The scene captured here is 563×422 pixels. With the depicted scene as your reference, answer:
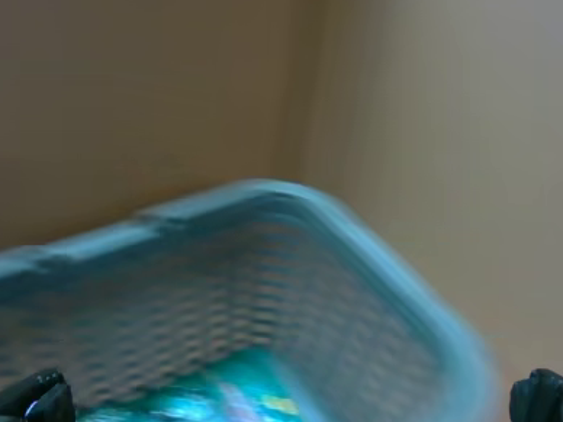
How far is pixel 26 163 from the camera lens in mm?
508

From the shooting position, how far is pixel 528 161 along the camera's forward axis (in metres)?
0.541

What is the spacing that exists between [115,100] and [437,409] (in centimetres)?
45.2

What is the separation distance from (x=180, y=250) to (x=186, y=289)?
2.17 inches

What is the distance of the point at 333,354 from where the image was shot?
52.1cm

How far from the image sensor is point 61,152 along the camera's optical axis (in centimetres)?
52.6

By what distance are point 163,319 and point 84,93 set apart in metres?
0.253

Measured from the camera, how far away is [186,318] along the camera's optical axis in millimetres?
515

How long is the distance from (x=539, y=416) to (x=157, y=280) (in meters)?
0.411

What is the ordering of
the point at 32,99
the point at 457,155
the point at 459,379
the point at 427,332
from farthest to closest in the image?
the point at 457,155
the point at 32,99
the point at 427,332
the point at 459,379

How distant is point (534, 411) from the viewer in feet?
0.293

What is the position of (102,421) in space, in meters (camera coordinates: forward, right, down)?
(0.506, -0.194, 0.228)

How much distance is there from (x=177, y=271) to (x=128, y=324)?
7.2 cm

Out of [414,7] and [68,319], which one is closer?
[68,319]

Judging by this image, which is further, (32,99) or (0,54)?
(32,99)

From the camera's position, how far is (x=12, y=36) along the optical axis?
43.9 cm

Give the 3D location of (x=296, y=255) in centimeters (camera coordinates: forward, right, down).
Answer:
(51.8, 1.7, 5.0)

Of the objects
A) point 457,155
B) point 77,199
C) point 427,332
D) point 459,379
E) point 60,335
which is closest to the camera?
point 459,379

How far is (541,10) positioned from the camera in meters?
0.479

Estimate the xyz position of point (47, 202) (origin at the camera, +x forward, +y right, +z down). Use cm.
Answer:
(54.5, -26.6, -0.9)

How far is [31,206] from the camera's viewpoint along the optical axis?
21.11 inches

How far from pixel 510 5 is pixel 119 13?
1.346 feet
